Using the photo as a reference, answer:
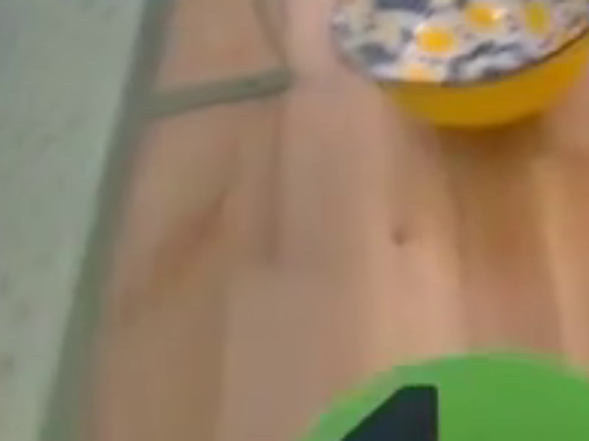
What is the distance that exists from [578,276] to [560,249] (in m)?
0.02

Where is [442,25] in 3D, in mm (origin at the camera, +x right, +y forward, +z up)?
(68, 445, 88)

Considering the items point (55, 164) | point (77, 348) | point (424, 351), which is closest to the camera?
point (77, 348)

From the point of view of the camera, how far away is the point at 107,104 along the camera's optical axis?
0.28 metres

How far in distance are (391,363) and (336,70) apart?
0.577ft

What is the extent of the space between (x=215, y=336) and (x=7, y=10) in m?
0.14

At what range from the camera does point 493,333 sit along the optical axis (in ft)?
1.14

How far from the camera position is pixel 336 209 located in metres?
0.42

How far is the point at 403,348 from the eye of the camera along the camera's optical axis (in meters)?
0.36

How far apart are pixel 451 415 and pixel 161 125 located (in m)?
0.24

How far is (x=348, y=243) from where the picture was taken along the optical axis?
400 millimetres

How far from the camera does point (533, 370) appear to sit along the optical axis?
283mm

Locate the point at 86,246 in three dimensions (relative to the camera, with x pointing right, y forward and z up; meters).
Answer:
(-0.048, 0.243, -0.006)

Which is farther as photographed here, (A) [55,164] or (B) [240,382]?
(B) [240,382]

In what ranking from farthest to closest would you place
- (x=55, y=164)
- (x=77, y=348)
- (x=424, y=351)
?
(x=424, y=351), (x=55, y=164), (x=77, y=348)

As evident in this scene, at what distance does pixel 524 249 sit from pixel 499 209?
0.02 metres

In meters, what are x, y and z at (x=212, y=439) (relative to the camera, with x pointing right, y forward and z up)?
(-0.028, 0.359, -0.079)

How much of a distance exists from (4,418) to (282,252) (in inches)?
8.12

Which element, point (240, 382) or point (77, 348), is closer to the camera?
point (77, 348)

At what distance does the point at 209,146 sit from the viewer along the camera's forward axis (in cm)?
47.1

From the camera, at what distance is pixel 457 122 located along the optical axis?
1.270 feet

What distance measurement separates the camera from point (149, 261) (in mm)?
431
